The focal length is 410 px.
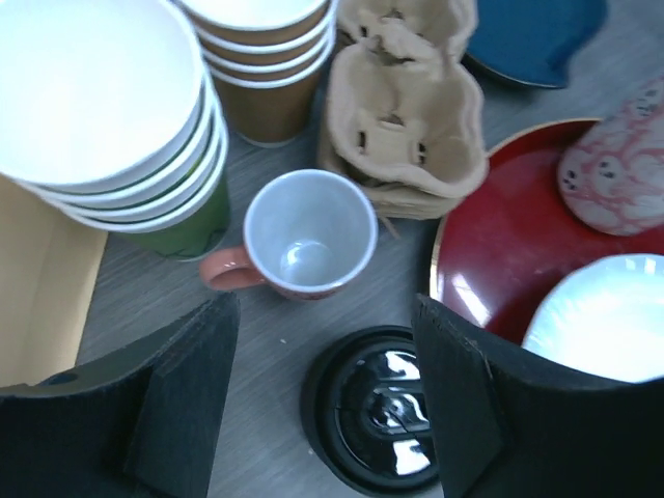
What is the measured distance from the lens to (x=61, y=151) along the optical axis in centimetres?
15.0

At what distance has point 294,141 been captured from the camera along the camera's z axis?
323 mm

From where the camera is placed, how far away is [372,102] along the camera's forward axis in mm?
287

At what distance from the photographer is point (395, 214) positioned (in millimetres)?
263

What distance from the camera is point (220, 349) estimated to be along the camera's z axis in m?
0.127

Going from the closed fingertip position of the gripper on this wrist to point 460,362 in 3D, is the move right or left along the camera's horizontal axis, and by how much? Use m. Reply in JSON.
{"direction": "right", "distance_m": 0.034}

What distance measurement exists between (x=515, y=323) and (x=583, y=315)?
0.045 metres

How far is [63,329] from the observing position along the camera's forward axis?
0.252m

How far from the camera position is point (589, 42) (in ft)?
1.143

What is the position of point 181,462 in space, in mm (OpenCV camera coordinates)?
(-35, 49, 94)

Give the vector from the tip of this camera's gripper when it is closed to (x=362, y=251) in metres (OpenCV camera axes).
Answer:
(0.019, -0.018, 0.066)

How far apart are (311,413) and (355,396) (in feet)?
0.095

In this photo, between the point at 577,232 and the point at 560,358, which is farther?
the point at 577,232

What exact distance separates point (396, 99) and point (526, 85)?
0.402 ft

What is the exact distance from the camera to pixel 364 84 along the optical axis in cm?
27.5

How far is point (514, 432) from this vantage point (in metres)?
0.069

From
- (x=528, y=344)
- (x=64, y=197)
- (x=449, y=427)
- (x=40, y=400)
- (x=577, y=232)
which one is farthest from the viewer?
(x=577, y=232)

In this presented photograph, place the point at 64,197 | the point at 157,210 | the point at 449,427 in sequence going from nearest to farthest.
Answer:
the point at 449,427 < the point at 64,197 < the point at 157,210

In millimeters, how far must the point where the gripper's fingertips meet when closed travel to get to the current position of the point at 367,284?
150

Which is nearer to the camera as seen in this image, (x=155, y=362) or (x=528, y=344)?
(x=155, y=362)

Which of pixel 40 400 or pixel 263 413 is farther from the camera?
pixel 263 413

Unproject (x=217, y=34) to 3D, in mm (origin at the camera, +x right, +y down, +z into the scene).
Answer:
(-57, -107, 201)

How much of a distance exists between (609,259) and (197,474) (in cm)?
27.6

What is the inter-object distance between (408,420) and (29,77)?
22.3 cm

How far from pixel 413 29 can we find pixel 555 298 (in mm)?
237

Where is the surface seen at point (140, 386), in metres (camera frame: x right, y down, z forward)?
(-0.035, 0.025, 0.074)

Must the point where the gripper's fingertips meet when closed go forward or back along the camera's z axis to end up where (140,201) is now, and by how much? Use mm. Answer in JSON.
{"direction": "forward", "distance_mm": 20}
